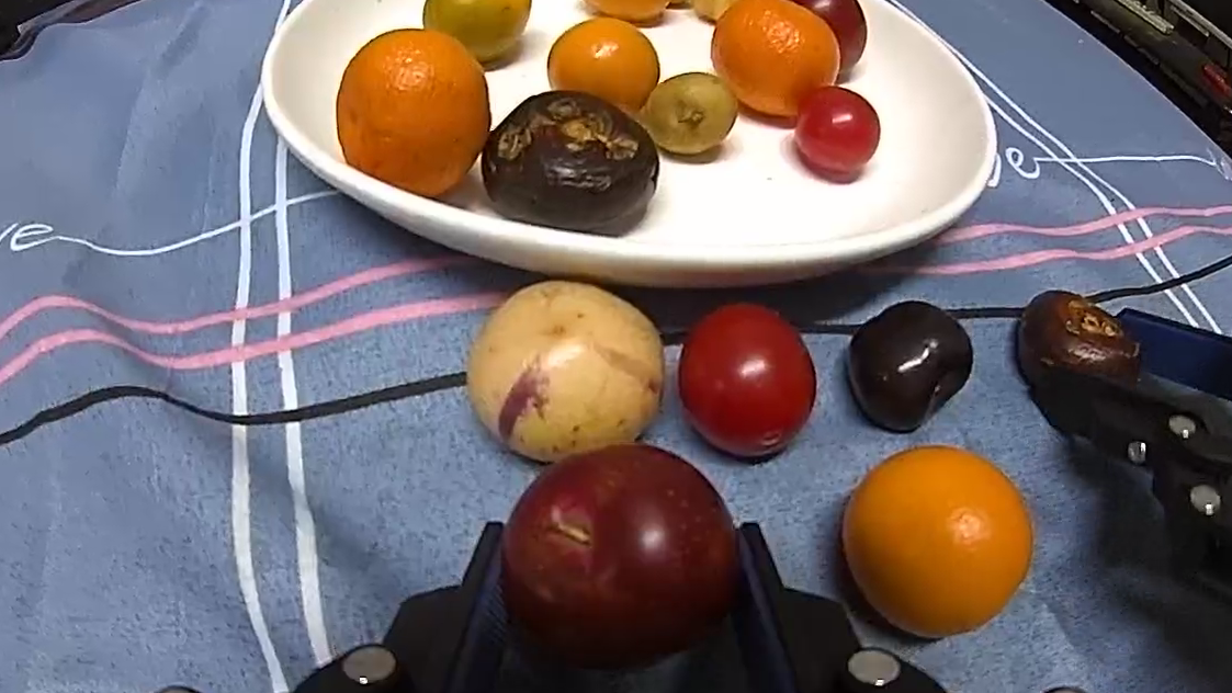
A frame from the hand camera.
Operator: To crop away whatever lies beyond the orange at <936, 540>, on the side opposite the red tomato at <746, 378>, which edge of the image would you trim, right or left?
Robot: Right.
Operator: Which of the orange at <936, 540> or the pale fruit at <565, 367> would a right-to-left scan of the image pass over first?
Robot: The orange.
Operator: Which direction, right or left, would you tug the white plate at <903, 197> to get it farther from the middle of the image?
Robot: Right.
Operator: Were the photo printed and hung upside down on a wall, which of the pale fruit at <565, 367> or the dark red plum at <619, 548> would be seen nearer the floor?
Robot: The pale fruit.
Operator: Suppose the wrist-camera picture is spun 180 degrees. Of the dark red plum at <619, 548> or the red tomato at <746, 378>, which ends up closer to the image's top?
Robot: The dark red plum.
